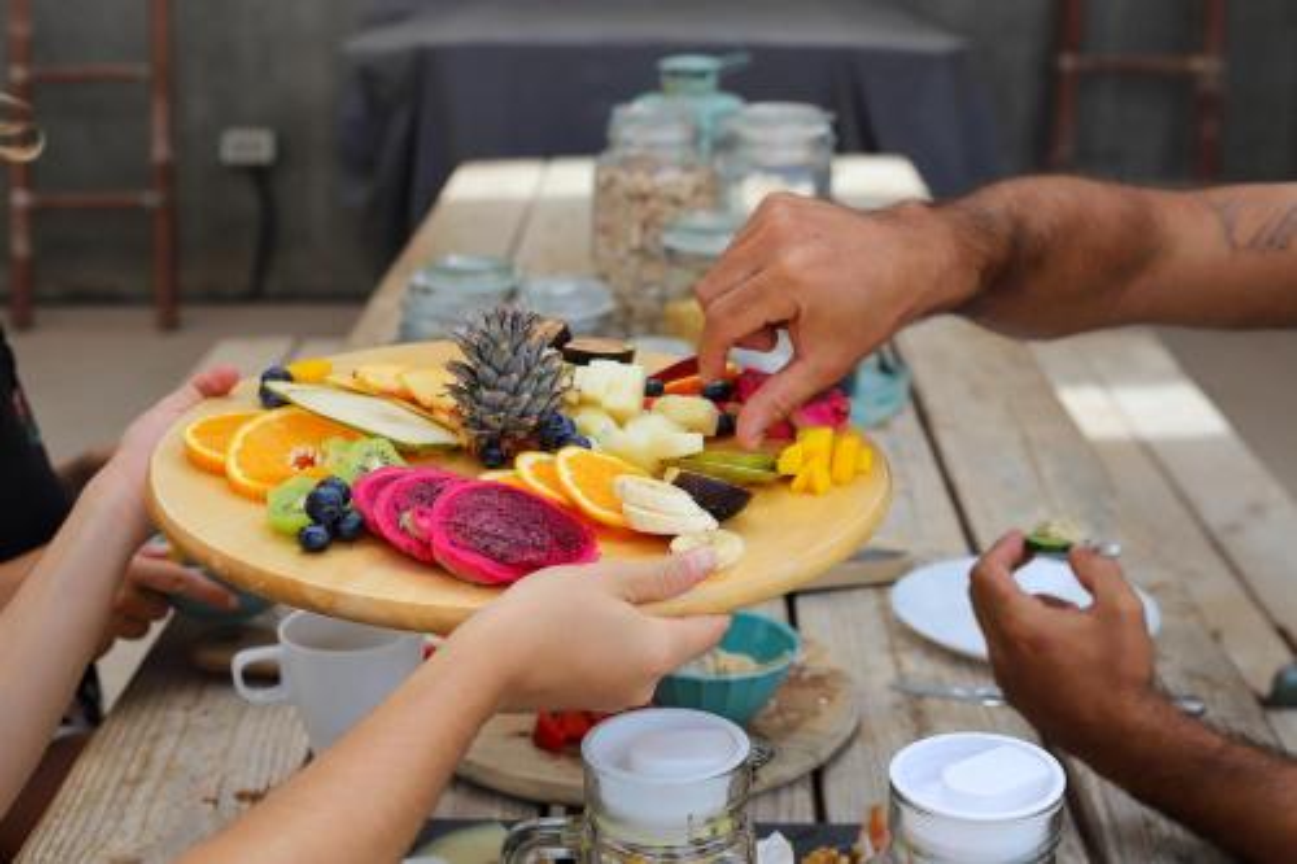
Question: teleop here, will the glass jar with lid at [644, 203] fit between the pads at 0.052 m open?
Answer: No.

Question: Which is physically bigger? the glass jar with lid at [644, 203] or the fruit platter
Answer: The fruit platter.

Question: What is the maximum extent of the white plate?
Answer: 0.18 m.

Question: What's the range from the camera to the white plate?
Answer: 2.01 m.

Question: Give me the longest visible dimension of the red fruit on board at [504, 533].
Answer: 0.10 m.

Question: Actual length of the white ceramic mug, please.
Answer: 0.11 m.

